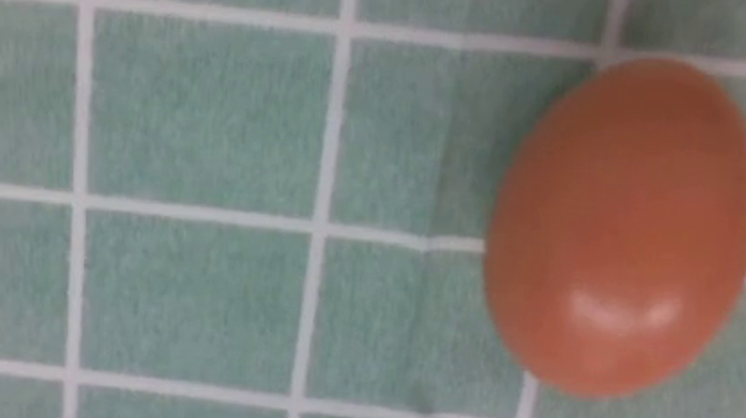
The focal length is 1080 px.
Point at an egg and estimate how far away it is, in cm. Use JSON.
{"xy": [625, 227], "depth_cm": 17.3}
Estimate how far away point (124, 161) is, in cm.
21.3
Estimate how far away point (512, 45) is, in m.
0.200
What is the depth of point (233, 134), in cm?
20.9
